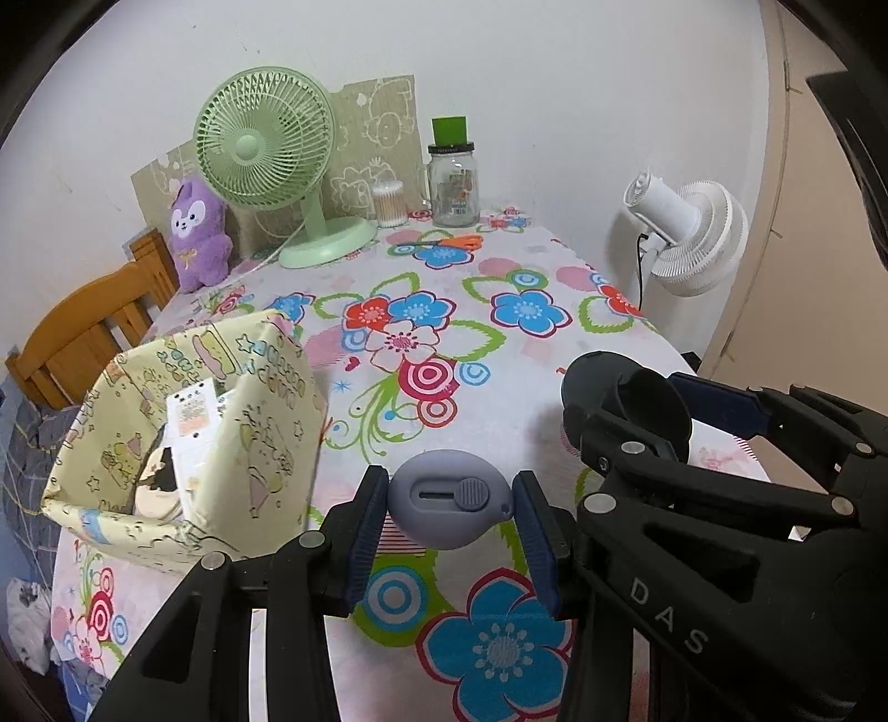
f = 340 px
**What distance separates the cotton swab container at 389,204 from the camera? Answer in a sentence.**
The cotton swab container at 389,204 sits about 52.8 centimeters away.

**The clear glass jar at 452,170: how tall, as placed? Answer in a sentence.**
It stands 12.8 centimeters high.

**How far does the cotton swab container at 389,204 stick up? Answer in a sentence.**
It stands 7.4 centimeters high.

